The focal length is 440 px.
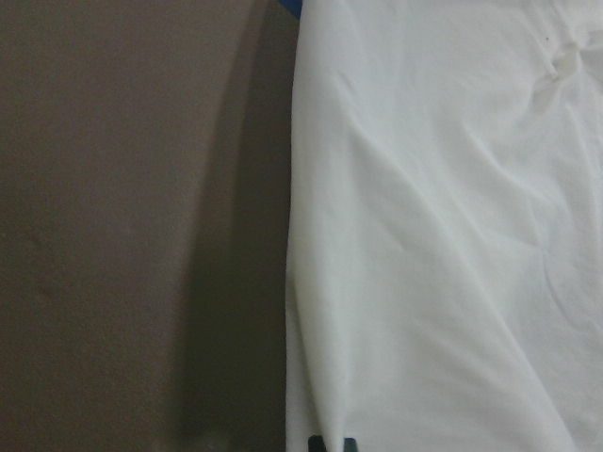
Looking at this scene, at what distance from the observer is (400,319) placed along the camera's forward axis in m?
0.198

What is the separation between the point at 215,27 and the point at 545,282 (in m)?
0.240

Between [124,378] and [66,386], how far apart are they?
0.056 ft

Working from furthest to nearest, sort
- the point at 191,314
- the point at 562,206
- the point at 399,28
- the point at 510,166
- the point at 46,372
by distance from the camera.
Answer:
the point at 562,206 > the point at 510,166 > the point at 399,28 > the point at 191,314 > the point at 46,372

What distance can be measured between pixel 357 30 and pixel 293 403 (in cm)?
17.9

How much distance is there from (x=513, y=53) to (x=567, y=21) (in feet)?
0.351

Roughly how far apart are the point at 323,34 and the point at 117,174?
0.113m

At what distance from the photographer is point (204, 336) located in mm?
160

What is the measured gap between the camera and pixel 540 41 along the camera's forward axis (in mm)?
334

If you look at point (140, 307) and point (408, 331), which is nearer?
point (140, 307)

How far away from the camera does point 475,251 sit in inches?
9.37

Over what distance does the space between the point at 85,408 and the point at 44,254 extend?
5.0 centimetres

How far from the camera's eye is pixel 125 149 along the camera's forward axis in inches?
6.19

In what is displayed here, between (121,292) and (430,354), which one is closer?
(121,292)

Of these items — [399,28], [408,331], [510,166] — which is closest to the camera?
[408,331]

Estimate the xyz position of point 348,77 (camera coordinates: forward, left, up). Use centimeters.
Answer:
(20.5, -2.2, 7.1)

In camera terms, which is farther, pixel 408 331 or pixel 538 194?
pixel 538 194

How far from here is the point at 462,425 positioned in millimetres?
206

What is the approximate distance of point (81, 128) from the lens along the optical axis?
0.494 ft

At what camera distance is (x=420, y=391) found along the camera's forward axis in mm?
197

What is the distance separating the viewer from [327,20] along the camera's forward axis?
0.205 metres

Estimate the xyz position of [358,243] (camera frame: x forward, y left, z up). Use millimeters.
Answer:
(192, -25, -7)

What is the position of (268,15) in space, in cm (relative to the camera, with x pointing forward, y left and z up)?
(20.2, 1.6, 9.9)
